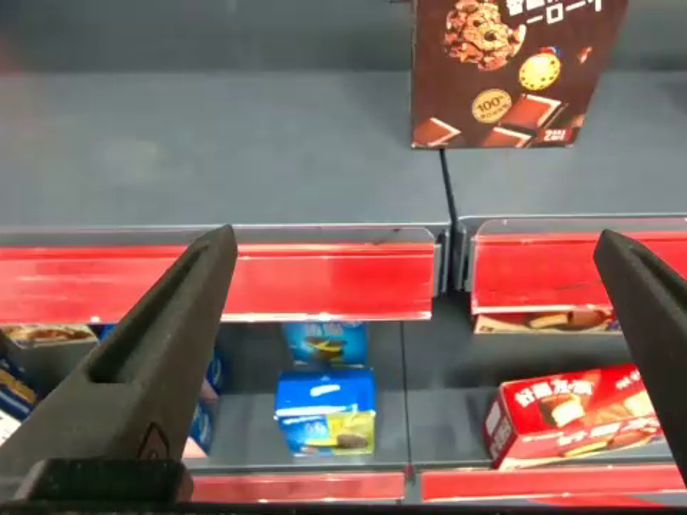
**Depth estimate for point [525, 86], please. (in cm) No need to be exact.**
About 22 centimeters

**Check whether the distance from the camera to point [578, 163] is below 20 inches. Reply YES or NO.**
YES

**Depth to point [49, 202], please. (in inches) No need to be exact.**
About 10 inches

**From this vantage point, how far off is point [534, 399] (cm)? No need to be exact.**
About 45 centimeters

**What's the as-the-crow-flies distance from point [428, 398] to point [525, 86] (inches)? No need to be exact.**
About 17 inches

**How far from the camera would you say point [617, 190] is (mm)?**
About 219 millimeters

